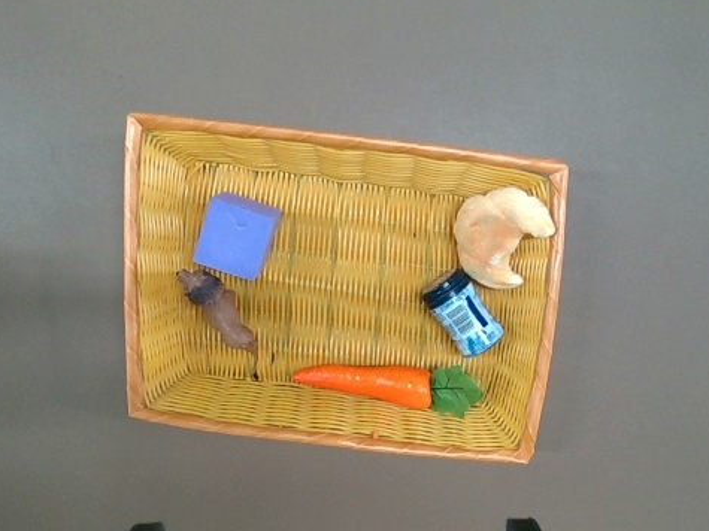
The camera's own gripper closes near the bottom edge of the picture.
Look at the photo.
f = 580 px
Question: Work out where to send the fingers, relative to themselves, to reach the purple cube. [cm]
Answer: The move is 10.6 centimeters left, 9.9 centimeters up and 35.8 centimeters forward.

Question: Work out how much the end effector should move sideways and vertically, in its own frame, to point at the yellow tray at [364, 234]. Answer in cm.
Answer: To line the gripper up with the yellow tray at [364, 234] in its own frame, it should move 0.3 centimeters right and 9.4 centimeters up.

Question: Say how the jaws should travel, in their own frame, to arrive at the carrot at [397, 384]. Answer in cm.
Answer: The hand-frame displacement from the fingertips to the carrot at [397, 384] is 3.5 centimeters right, 4.9 centimeters down and 39.3 centimeters forward.

